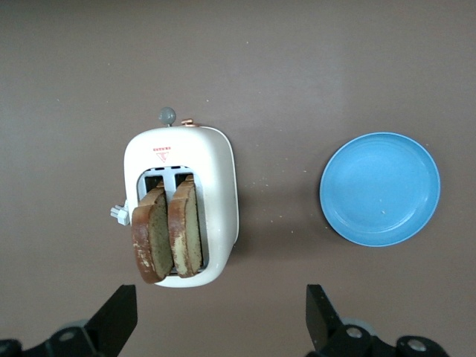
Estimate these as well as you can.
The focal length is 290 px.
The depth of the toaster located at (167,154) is 37.1 cm.
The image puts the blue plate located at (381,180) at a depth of 50.2 cm.
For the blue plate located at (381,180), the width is 19.8 cm.
